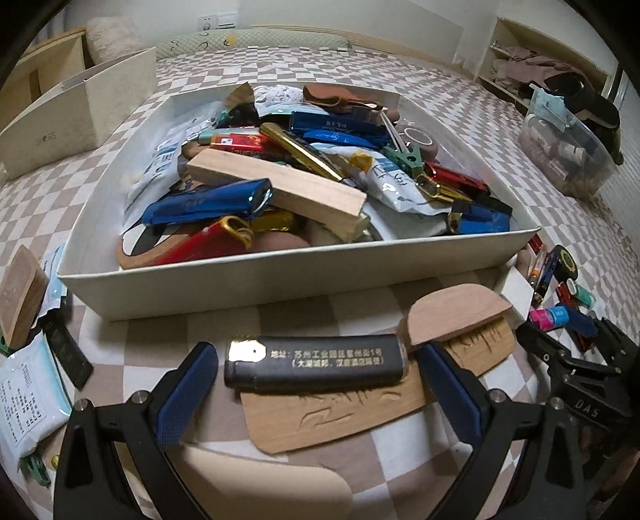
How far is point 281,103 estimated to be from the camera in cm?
17.4

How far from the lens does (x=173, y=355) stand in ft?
0.339

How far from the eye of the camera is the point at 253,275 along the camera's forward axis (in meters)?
0.095

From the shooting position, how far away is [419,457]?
87 mm

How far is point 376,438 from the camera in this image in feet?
0.305

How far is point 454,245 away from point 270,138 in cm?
12.7

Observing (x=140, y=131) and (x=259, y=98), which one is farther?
(x=259, y=98)

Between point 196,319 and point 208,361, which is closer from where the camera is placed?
point 208,361

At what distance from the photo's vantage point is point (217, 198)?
9.5 centimetres

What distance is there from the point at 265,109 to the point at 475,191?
190 millimetres

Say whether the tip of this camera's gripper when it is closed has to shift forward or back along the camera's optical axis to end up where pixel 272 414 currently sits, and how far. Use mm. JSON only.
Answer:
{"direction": "back", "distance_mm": 41}

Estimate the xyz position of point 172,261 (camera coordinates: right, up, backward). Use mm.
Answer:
(-61, 5, -91)

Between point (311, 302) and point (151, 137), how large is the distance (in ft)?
0.730

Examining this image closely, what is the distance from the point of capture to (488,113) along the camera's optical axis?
54.4 cm

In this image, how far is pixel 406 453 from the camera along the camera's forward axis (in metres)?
0.088

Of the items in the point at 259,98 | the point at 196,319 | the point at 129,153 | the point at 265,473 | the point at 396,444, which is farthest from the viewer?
the point at 259,98

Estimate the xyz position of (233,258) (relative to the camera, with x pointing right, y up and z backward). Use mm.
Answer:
(-30, 6, -83)

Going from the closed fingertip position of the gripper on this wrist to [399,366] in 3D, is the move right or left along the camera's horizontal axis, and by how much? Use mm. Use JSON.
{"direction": "right", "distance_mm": 36}

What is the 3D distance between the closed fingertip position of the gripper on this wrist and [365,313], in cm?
2.9

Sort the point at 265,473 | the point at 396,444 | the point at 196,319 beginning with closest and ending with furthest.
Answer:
the point at 265,473
the point at 396,444
the point at 196,319

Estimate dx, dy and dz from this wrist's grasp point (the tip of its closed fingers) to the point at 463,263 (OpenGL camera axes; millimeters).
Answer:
(92, 41, -6)

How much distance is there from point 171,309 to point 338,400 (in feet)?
0.298

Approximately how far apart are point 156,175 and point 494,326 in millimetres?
235

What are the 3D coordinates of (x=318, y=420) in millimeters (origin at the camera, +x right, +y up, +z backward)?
(0, -62, -91)

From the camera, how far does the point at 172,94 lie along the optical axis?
0.319m

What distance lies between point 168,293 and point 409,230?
12.3cm

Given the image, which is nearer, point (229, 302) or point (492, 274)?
point (229, 302)
